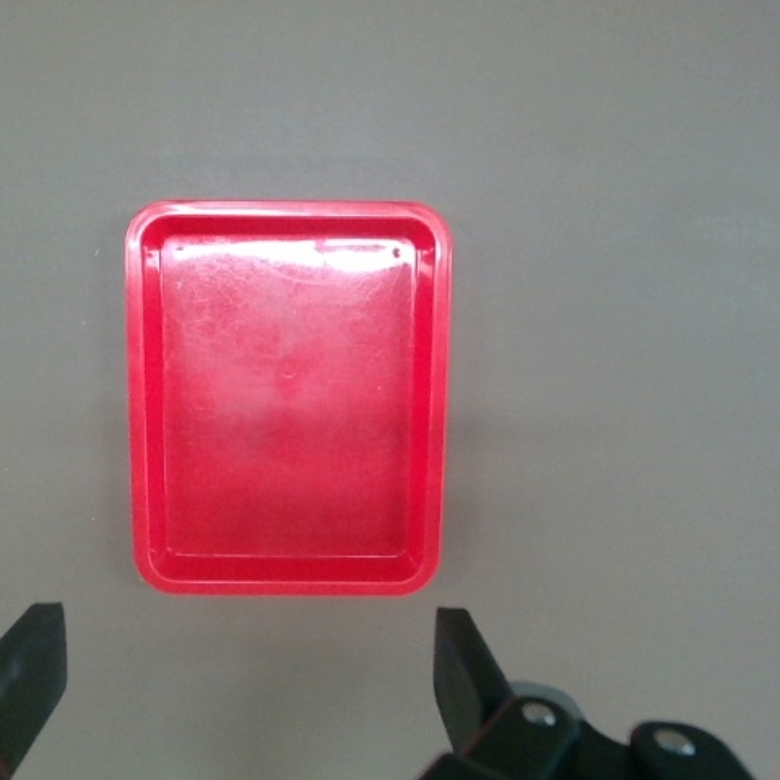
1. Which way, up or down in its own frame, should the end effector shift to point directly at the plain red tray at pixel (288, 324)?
You'd move up.
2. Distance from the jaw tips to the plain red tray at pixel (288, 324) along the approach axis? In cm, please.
Still 39.1 cm.
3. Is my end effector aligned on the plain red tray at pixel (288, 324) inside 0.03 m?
Nope.
